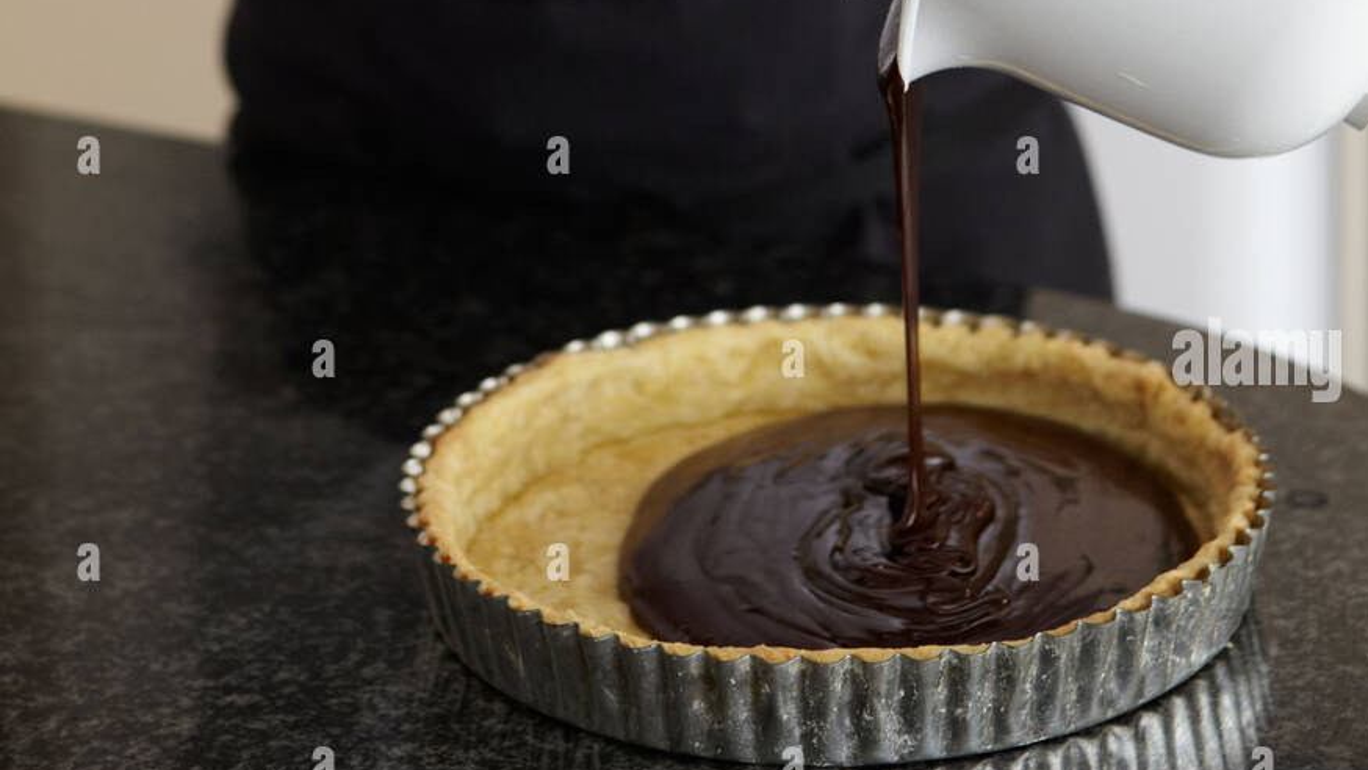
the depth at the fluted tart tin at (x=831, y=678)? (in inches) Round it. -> 37 in
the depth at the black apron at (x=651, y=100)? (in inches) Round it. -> 57 in
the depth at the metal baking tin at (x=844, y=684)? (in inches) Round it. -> 37 in
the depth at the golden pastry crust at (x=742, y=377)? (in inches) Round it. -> 46 in
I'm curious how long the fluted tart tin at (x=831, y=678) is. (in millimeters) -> 243 mm
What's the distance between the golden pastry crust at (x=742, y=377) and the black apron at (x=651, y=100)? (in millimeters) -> 294 mm
